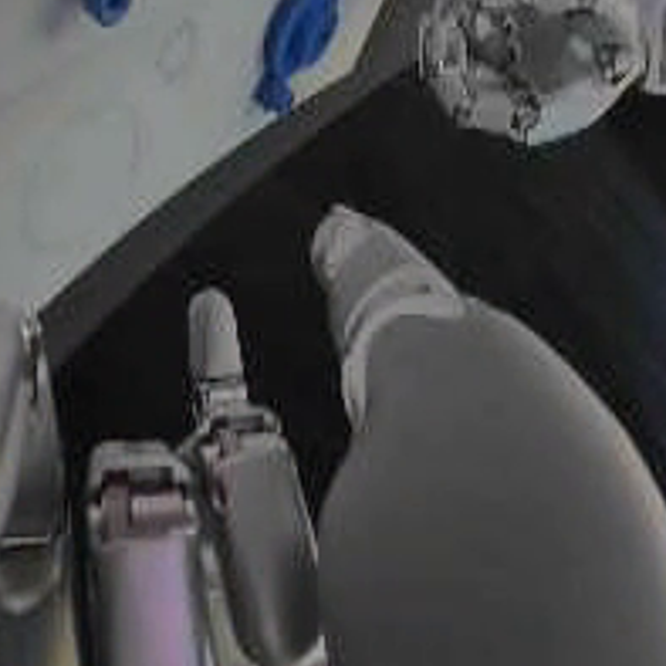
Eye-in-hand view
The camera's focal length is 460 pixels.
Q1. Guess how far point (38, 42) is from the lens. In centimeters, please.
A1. 11.0 cm

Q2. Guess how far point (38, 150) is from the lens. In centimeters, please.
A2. 13.9 cm

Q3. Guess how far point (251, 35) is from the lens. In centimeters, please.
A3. 22.5 cm

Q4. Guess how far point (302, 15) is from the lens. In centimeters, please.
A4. 23.7 cm

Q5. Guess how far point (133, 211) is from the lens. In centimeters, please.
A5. 23.0 cm

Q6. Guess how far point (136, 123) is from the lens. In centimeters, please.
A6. 18.6 cm

